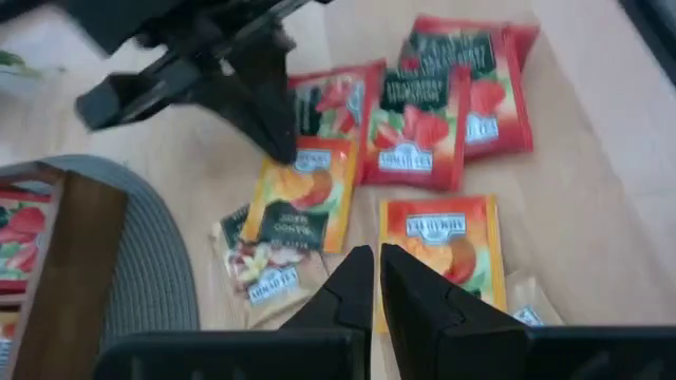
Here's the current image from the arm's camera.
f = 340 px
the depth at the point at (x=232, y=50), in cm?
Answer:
18.7 centimetres
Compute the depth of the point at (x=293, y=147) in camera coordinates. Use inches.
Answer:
8.8 inches
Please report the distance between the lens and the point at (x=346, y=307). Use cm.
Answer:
6.5 centimetres
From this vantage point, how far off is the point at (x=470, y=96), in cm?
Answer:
19.5 centimetres
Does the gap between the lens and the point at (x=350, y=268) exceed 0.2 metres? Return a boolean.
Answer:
False
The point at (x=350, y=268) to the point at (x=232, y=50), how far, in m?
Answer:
0.154 metres
